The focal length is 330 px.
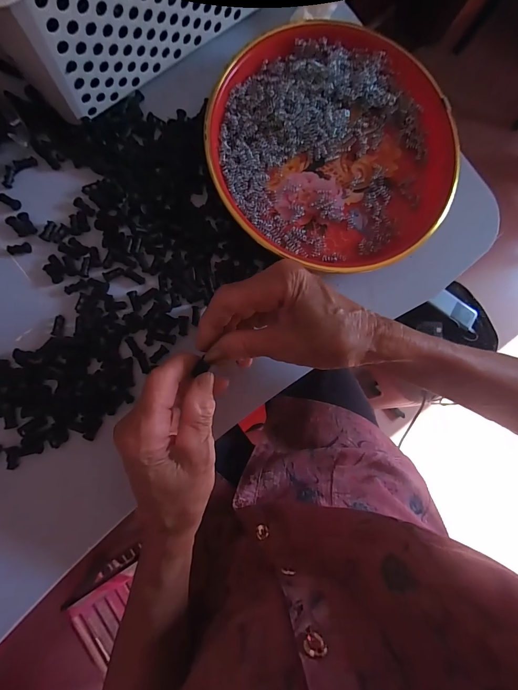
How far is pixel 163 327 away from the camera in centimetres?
27.6

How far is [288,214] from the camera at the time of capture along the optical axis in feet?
0.966

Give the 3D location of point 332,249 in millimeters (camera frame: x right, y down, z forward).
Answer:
(67, -87, 298)

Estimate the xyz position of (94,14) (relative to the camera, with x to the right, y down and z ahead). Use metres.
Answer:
(-0.105, -0.211, 0.210)

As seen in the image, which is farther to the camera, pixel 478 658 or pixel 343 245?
pixel 343 245

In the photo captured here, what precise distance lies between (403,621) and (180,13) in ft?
1.488

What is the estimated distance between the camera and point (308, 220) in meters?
0.297

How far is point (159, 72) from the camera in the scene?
285mm

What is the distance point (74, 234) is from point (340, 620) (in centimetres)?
34.0

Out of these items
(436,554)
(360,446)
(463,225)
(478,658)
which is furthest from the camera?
(360,446)

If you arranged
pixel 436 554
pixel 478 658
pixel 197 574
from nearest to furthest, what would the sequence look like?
1. pixel 478 658
2. pixel 436 554
3. pixel 197 574

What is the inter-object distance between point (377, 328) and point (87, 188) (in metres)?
0.259

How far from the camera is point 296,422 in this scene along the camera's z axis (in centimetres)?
47.3

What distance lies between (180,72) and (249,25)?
0.079 m

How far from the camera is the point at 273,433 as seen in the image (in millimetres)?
483

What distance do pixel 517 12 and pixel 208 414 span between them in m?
1.780

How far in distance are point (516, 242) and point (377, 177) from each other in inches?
60.03

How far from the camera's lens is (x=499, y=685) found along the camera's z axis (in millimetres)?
159

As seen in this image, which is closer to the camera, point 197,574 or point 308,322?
point 308,322

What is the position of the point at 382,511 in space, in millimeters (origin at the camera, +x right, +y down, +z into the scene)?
(141, 189, 374)

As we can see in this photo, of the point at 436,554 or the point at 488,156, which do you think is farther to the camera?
the point at 488,156

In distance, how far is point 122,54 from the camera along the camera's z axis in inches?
9.72

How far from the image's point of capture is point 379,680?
0.171 m
